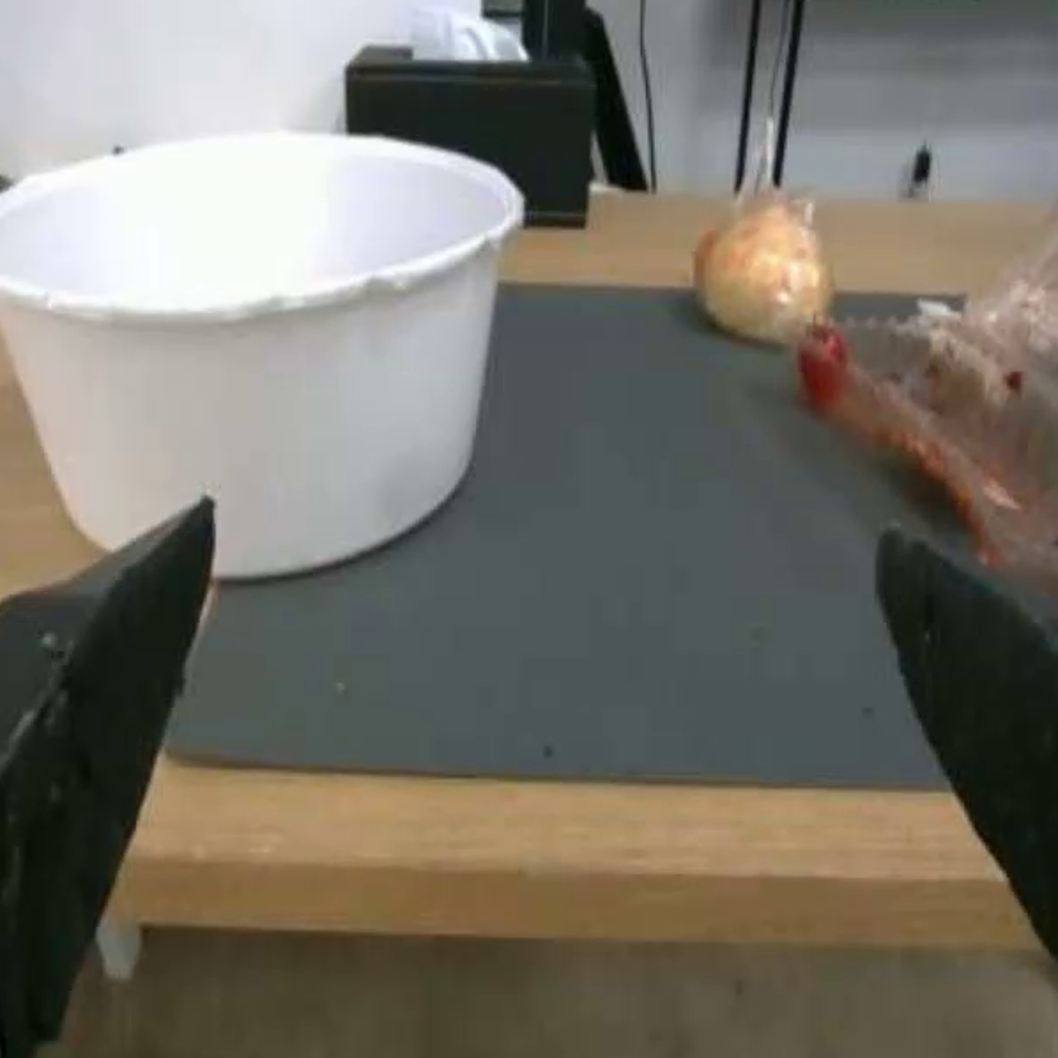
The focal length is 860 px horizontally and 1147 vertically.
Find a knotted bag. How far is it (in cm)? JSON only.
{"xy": [765, 268], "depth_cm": 50.2}
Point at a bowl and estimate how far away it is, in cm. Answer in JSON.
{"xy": [246, 342], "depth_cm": 28.4}
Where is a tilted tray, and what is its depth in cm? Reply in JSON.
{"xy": [1044, 448], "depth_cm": 37.7}
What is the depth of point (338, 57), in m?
0.781
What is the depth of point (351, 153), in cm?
45.3
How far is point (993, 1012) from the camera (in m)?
1.126
